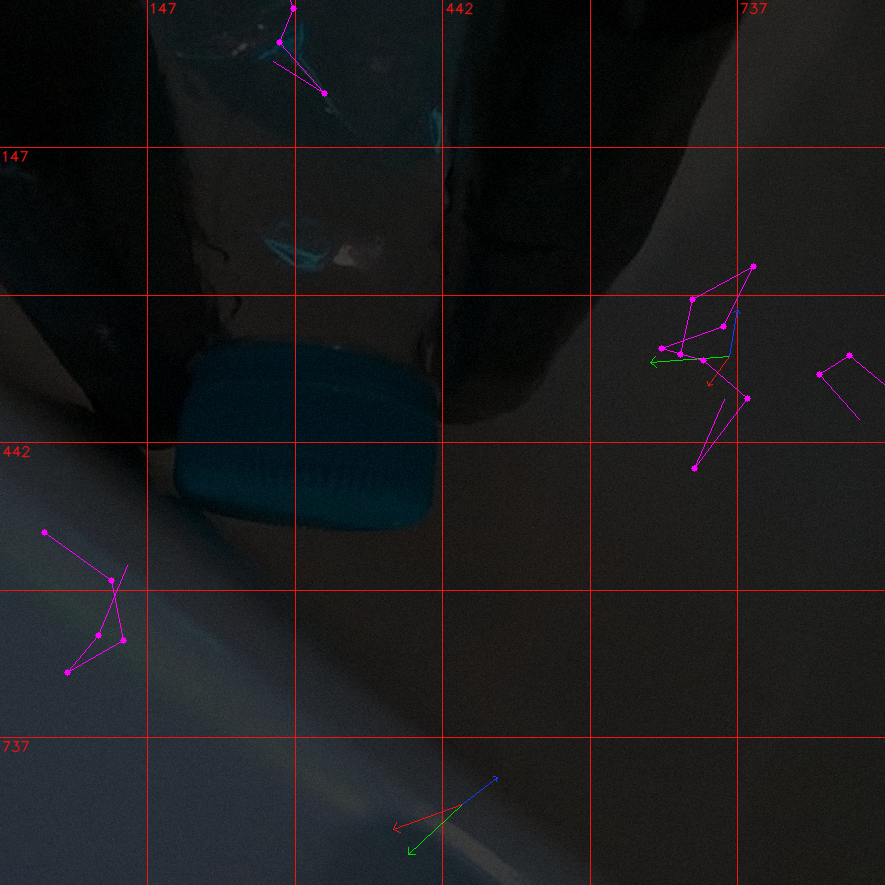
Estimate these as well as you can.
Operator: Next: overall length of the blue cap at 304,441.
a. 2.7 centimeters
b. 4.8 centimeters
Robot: a
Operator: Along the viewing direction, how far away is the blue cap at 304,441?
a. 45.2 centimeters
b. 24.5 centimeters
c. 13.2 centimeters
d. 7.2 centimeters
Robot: d
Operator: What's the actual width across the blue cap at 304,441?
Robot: 1.9 centimeters
